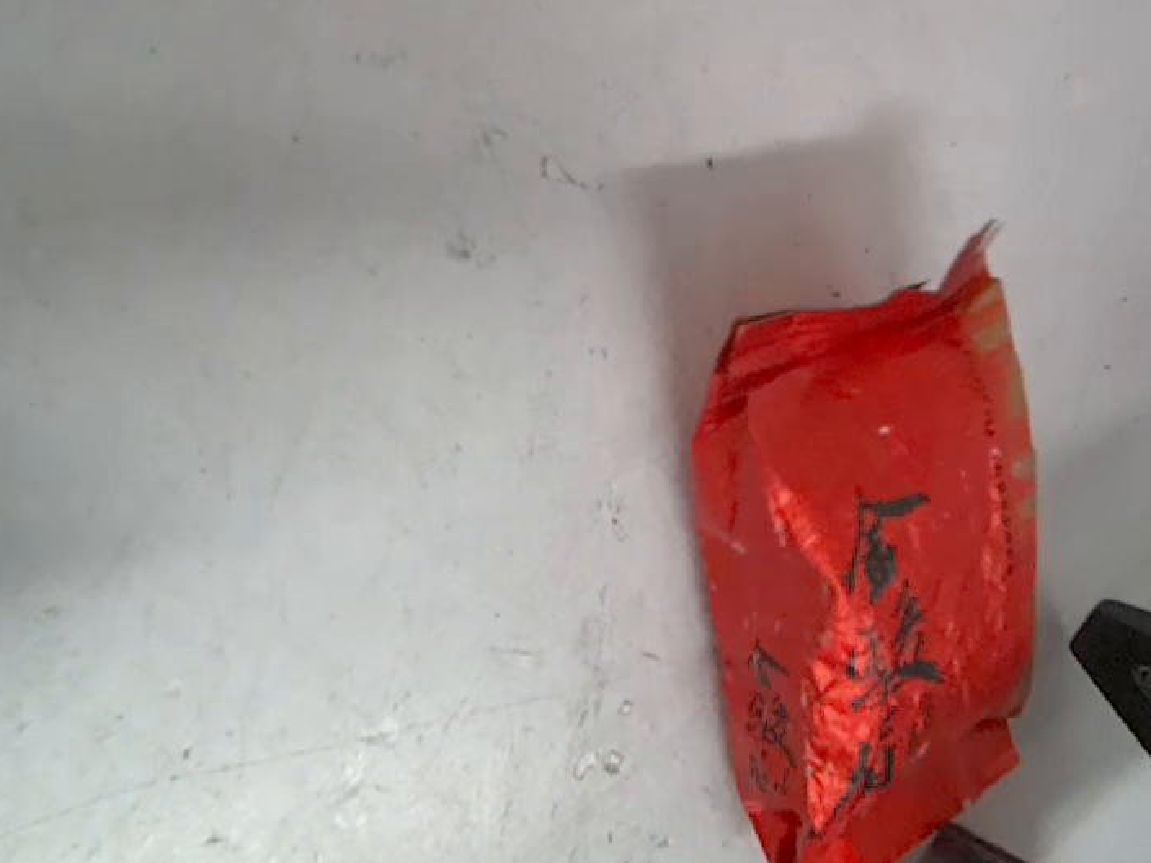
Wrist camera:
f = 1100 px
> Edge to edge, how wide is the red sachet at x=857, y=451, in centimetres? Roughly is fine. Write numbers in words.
Five centimetres.
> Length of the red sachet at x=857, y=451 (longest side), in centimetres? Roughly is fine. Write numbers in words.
Eight centimetres.
